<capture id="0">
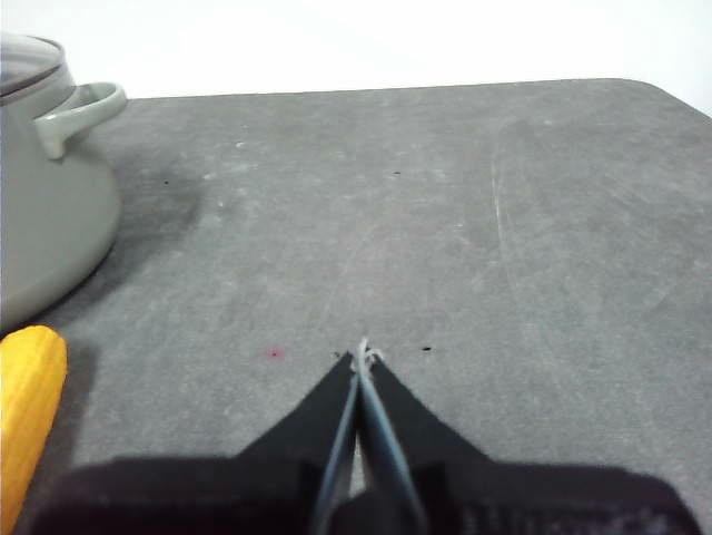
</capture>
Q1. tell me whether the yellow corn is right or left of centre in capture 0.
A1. Left.

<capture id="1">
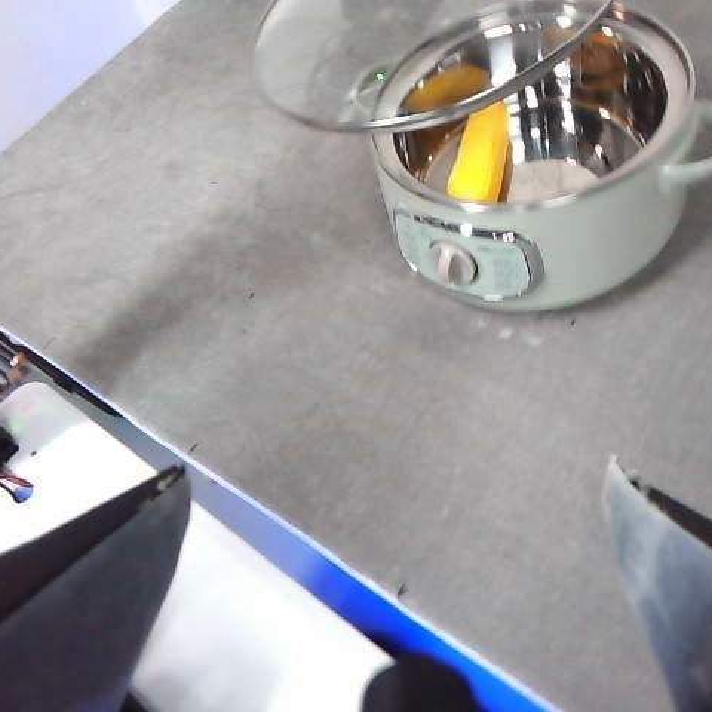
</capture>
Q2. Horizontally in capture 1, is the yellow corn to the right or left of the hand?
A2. Right.

